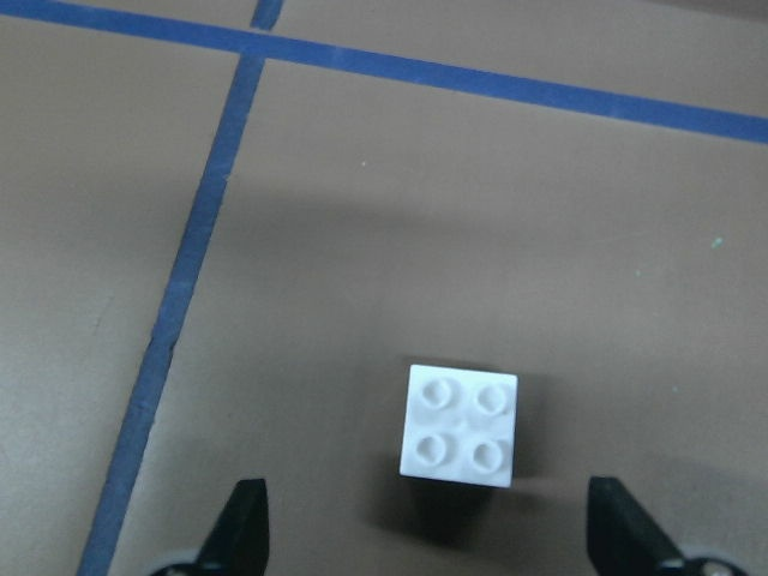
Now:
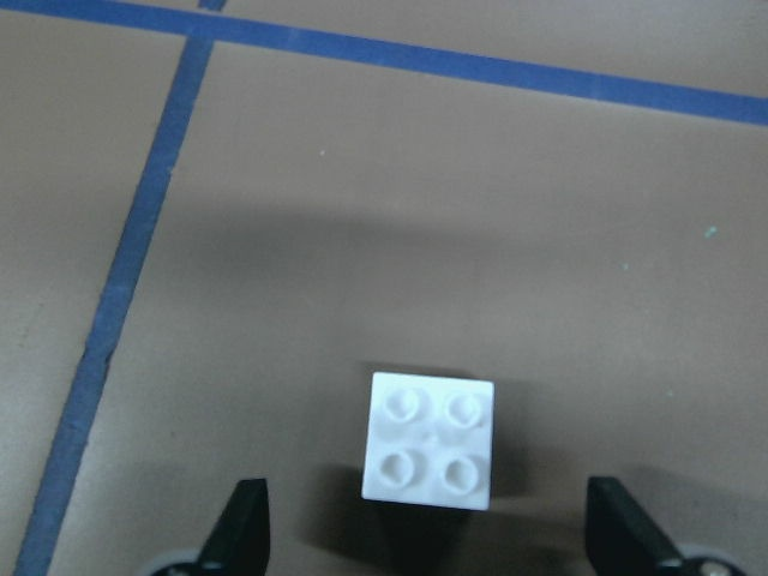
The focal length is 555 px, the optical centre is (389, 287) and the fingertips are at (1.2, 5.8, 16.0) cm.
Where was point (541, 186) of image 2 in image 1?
[562, 196]
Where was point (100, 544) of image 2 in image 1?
[165, 510]
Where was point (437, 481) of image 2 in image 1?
[466, 461]
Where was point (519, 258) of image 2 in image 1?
[540, 262]
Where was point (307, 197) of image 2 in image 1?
[350, 202]
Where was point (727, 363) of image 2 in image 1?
[728, 362]
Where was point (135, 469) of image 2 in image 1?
[196, 445]
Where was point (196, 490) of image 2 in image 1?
[250, 464]
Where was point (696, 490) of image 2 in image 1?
[695, 475]
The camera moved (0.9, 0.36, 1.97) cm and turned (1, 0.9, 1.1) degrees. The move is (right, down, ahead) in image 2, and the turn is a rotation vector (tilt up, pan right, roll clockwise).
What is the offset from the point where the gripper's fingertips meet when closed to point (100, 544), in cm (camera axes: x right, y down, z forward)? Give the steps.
Match in image 1: (165, 510)
Lens distortion: small
Corrected for the turn = (165, 510) rotated by (-1, -0.9, -1.1) degrees = (158, 527)
Disparity in x = 158 - 100 = 58 px
Pixels from centre = 158 - 389 = -231 px
Depth = (focal length * move right - pixels from centre * move ahead) / disparity = (555 * 0.9 - (-231) * 1.97) / 58 = (499.5 - (-455.07)) / 58 = 954.57 / 58 = 16.5 cm
Right of the camera = (x - centre x) * depth / focal length = (100 - 389) * 16.5 / 555 = -8.6 cm
Down from the camera = (y - centre y) * depth / focal length = (544 - 287) * 16.5 / 555 = 7.6 cm
From the fingertips = (right, down, depth) - fingertips = (-8.6, 7.6, 16.5) - (1.2, 5.8, 16.0) = (-9.8, 1.8, 0.5) cm
Between the fingers? no
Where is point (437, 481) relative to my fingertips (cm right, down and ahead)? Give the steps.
Match in image 1: (466, 461)
Lens distortion: small
Corrected for the turn = (466, 461) rotated by (-1, -0.9, -1.1) degrees = (461, 470)
Disparity in x = 461 - 437 = 24 px
Pixels from centre = 461 - 389 = 72 px
Depth = (focal length * move right - pixels from centre * move ahead) / disparity = (555 * 0.9 - 72 * 1.97) / 24 = (499.5 - 141.84) / 24 = 357.66 / 24 = 14.9 cm
Right of the camera = (x - centre x) * depth / focal length = (437 - 389) * 14.9 / 555 = 1.3 cm
Down from the camera = (y - centre y) * depth / focal length = (481 - 287) * 14.9 / 555 = 5.2 cm
From the fingertips = (right, down, depth) - fingertips = (1.3, 5.2, 14.9) - (1.2, 5.8, 16.0) = (0.1, -0.6, -1.1) cm
Between the fingers? yes
